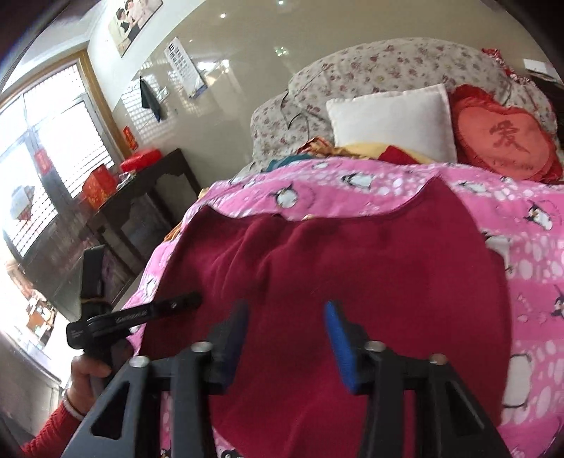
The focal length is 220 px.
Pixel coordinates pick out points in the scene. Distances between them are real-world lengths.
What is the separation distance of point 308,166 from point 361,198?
171mm

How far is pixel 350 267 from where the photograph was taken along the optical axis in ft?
0.576

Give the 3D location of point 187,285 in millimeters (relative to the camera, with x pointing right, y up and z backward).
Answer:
(-117, -44, -245)

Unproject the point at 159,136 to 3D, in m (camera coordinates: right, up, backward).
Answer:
(-1.085, 0.994, -1.487)

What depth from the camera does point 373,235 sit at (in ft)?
0.618

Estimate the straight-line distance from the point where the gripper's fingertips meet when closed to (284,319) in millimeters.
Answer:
50

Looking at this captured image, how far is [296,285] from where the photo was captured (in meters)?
0.182

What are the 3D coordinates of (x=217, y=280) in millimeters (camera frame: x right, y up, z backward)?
(-71, -33, -226)

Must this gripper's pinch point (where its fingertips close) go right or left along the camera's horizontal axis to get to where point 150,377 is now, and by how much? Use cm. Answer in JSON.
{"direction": "left", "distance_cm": 5.1}

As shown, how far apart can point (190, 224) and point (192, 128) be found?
1.445m

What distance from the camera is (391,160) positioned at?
445mm

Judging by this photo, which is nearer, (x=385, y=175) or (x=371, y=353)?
(x=371, y=353)

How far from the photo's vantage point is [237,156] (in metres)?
1.349

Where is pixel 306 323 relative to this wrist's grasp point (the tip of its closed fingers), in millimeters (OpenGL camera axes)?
(17, -22, -36)

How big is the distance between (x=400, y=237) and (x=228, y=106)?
131.9 cm

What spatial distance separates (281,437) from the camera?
121 mm

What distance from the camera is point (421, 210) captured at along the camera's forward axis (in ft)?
0.558

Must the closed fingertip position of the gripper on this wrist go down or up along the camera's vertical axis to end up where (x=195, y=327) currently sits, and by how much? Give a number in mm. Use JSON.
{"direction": "down", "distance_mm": 48}

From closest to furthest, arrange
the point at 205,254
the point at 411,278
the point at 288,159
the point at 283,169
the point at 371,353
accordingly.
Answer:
the point at 371,353
the point at 411,278
the point at 205,254
the point at 283,169
the point at 288,159

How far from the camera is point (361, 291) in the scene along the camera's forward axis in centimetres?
16.0

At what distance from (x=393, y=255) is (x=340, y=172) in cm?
22.4

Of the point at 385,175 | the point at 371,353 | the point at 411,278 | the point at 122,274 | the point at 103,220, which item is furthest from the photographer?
the point at 122,274

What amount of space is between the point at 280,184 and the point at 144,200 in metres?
2.301

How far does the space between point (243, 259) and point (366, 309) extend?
0.129 m

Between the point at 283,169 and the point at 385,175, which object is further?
the point at 283,169

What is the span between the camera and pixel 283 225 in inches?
9.28
